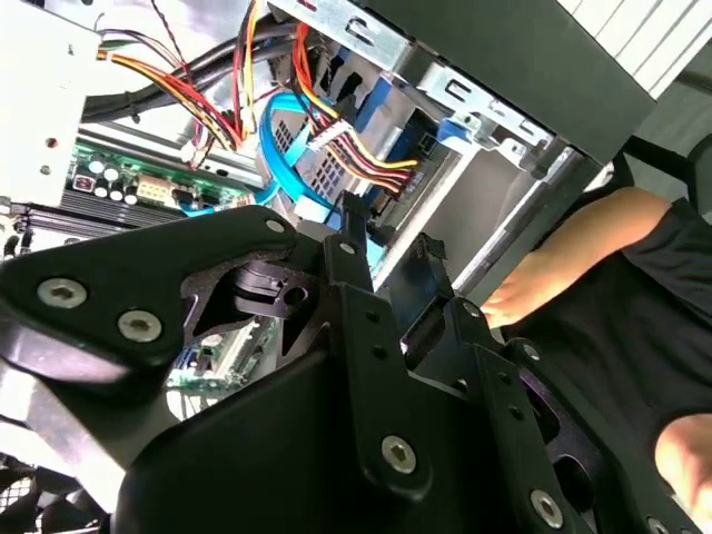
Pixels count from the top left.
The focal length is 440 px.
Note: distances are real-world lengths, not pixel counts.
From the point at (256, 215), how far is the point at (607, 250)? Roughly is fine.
25in
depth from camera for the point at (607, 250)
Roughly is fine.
24in
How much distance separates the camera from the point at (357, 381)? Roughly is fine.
3in
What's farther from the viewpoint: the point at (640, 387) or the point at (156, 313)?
The point at (640, 387)
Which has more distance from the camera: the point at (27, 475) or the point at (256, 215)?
The point at (27, 475)
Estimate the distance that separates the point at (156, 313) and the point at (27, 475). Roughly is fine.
15in
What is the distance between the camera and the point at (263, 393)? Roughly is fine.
3in
